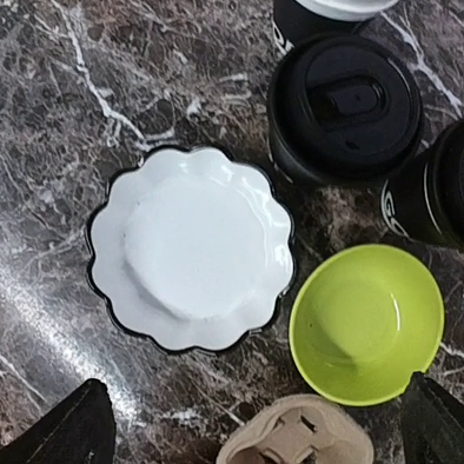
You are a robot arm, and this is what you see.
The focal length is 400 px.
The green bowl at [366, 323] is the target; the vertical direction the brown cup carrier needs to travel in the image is up.
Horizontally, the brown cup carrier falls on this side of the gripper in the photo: right
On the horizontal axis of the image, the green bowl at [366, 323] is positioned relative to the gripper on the right.
